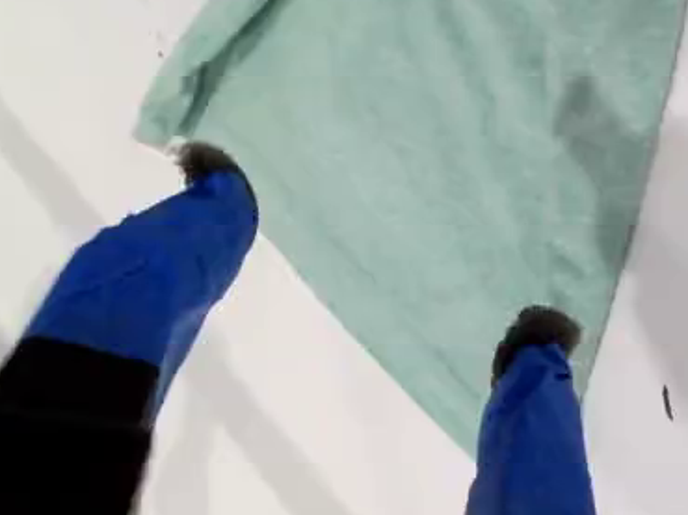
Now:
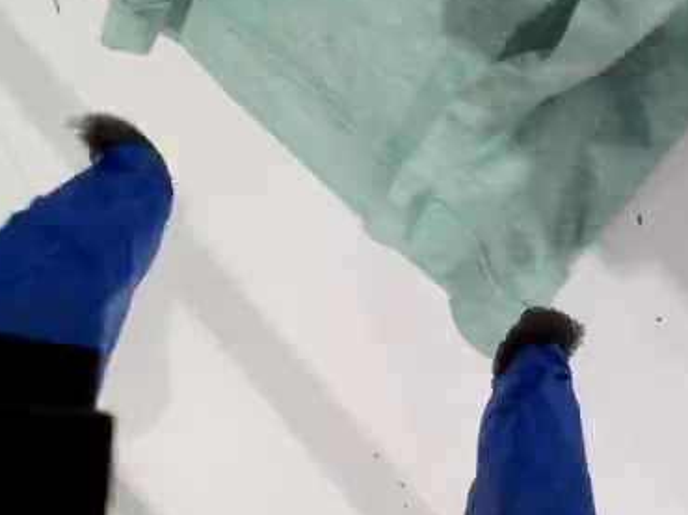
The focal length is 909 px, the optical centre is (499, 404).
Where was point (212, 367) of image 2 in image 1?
[243, 482]
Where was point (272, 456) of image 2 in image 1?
out of view
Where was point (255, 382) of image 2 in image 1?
[273, 489]
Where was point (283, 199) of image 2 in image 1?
[295, 336]
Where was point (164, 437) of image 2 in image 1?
out of view
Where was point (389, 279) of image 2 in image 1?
[367, 385]
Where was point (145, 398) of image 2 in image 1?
out of view
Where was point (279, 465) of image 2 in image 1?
out of view
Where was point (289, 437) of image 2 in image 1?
out of view
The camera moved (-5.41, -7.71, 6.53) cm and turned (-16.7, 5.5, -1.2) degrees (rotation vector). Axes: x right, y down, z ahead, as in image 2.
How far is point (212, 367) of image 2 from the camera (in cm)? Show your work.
In image 1: (243, 482)
Lens distortion: small
With the camera's turn undone = (243, 482) rotated by (16.7, -5.5, 1.2) degrees = (141, 205)
Shift in y = 205 - 367 = -162 px
Pixels from centre = 205 - 404 = -199 px
Depth = (focal length × move down - pixels from centre × move ahead) / shift = (909 × (-7.71) - (-199) × 6.53) / (-162) = (-7008.39 - (-1299.47)) / (-162) = -5708.92 / (-162) = 35.2 cm
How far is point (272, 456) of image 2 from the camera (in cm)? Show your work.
In image 1: out of view, so can't triangulate
Estimated depth ≈ 35.4 cm
